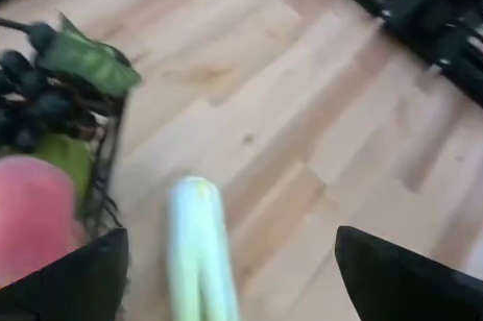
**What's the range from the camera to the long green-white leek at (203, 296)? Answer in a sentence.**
I'd estimate 27.6 cm.

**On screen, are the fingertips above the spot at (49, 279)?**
Yes.

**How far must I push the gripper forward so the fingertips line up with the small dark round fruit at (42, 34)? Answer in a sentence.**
That'd be 12.4 cm.

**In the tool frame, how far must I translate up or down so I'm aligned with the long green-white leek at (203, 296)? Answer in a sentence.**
The gripper's vertical error to the long green-white leek at (203, 296), expressed in its own frame, is 12.5 cm down.

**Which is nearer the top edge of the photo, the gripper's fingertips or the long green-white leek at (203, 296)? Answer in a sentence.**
The gripper's fingertips are nearer the top of the photo than the long green-white leek at (203, 296).

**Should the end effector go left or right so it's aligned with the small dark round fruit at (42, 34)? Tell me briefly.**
Going by the photo, left.

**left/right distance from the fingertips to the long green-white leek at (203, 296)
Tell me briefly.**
For the long green-white leek at (203, 296): 0.9 cm left.

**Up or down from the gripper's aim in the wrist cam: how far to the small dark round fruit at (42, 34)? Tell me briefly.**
Just 7.1 cm up.

